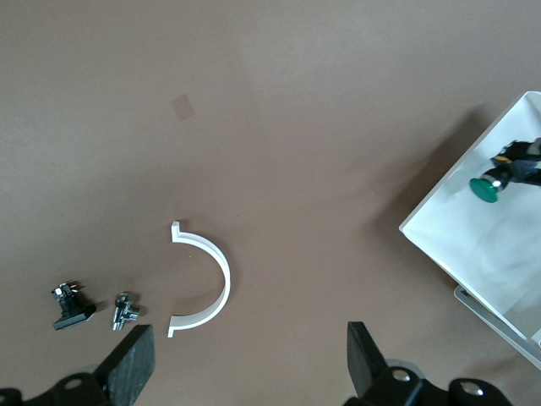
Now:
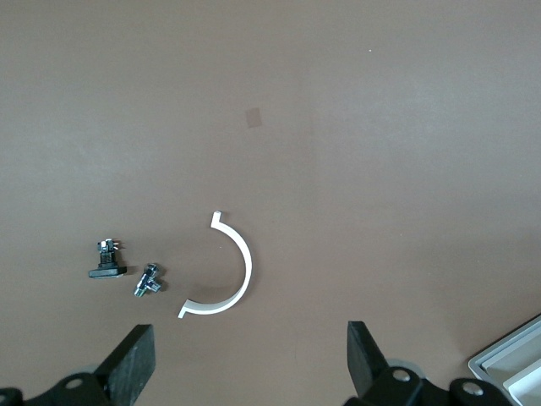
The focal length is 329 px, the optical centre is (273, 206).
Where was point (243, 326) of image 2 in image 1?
[236, 324]
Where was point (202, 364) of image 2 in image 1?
[207, 369]
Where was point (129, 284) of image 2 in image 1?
[104, 321]
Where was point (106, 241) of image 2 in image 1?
[60, 287]
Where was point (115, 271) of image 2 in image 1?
[83, 315]
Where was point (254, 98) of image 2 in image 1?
[177, 83]
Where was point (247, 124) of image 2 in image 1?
[178, 117]
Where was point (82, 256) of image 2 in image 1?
[39, 309]
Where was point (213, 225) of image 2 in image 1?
[174, 239]
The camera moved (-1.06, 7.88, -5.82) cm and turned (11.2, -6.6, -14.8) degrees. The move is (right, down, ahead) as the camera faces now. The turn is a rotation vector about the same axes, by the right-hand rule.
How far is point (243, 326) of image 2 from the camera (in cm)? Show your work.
In image 1: (236, 324)
Lens distortion: small
With the camera's turn undone = (236, 324) rotated by (-11.2, 6.6, 14.8) degrees = (232, 390)
Disparity in y = 390 - 326 = 64 px
Pixels from centre = 390 - 206 = 184 px
Depth = (focal length * move down - pixels from centre * move ahead) / disparity = (329 * 7.88 - 184 * (-5.82)) / 64 = (2592.52 - (-1070.88)) / 64 = 3663.4 / 64 = 57.2 cm
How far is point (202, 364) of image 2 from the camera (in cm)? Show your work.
In image 1: (207, 369)
Lens distortion: small
With the camera's turn undone = (207, 369) rotated by (-11.2, 6.6, 14.8) degrees = (188, 432)
Disparity in y = 432 - 364 = 68 px
Pixels from centre = 432 - 206 = 226 px
Depth = (focal length * move down - pixels from centre * move ahead) / disparity = (329 * 7.88 - 226 * (-5.82)) / 68 = (2592.52 - (-1315.32)) / 68 = 3907.84 / 68 = 57.5 cm
